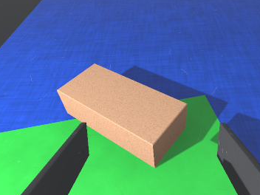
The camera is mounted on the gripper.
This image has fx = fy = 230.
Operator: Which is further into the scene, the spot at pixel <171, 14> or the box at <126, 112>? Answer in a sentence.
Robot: In terms of distance to the camera, between the spot at pixel <171, 14> and the box at <126, 112> the larger belongs to the spot at pixel <171, 14>.
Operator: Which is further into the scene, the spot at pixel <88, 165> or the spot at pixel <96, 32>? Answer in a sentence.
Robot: In terms of distance to the camera, between the spot at pixel <88, 165> and the spot at pixel <96, 32> the larger belongs to the spot at pixel <96, 32>.
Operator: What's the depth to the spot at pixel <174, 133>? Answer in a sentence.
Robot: From where the picture was taken, the spot at pixel <174, 133> is about 8.4 in away.
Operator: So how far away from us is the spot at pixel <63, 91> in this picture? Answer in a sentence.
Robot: The estimated depth of the spot at pixel <63, 91> from the camera is 9.6 in.
